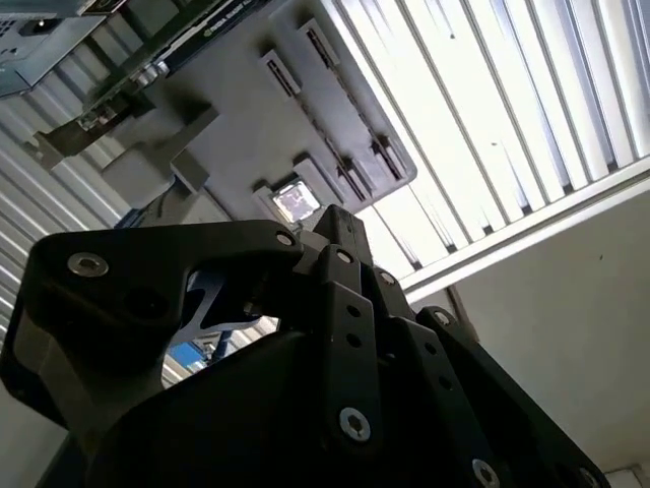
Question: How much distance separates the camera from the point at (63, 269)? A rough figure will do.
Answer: 0.07m

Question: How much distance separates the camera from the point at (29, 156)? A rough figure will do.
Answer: 0.36m

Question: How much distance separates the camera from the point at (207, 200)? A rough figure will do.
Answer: 0.36m

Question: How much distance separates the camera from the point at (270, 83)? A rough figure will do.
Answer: 0.32m

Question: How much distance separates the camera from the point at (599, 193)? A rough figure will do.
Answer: 0.38m

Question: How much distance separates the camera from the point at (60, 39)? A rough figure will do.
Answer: 0.30m

